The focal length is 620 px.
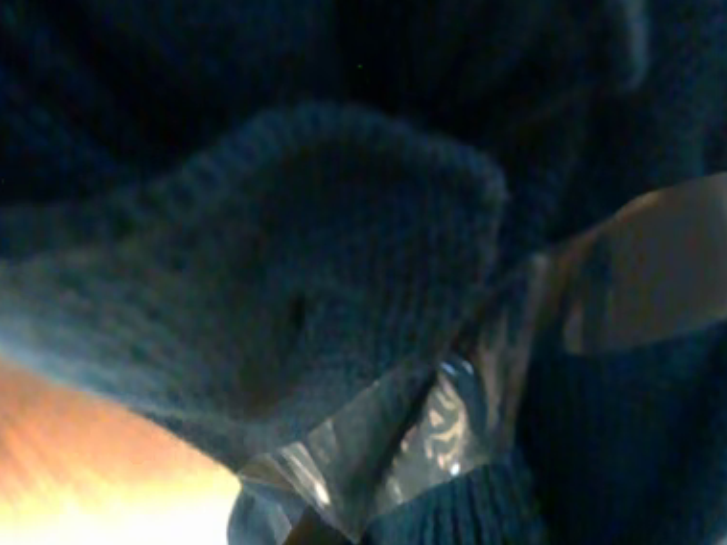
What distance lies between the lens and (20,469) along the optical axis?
2.356ft

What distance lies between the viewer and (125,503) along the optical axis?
606 mm

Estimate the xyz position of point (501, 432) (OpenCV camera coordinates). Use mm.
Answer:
(13, 15, 60)

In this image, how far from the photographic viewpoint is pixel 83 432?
67.7 centimetres

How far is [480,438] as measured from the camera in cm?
6.0

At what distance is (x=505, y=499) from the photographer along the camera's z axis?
0.057m

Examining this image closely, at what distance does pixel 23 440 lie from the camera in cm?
73.2

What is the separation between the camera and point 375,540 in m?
0.065

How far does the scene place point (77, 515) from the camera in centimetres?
63.7

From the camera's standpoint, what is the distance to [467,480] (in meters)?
0.058
